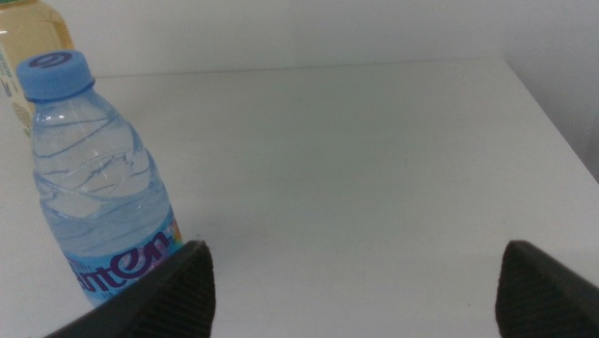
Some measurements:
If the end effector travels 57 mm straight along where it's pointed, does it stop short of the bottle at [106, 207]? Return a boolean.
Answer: True
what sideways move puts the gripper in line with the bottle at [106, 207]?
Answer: Left 126 mm.
